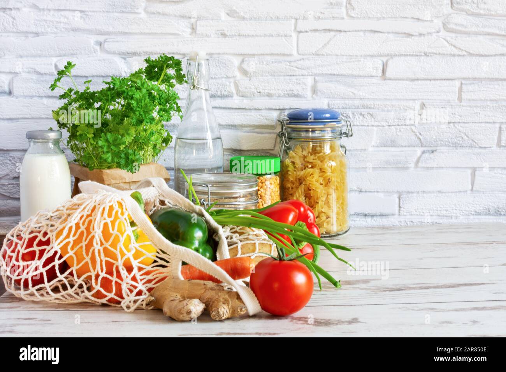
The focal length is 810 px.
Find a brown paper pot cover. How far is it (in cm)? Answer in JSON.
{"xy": [116, 175], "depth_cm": 132.5}
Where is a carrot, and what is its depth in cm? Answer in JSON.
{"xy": [226, 265], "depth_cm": 115.8}
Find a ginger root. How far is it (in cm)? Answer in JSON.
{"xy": [196, 299], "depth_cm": 106.4}
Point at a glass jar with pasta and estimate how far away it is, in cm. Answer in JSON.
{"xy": [317, 166], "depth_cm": 144.8}
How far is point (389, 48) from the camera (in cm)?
153.2
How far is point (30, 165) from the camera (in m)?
1.34
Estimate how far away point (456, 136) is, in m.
1.56
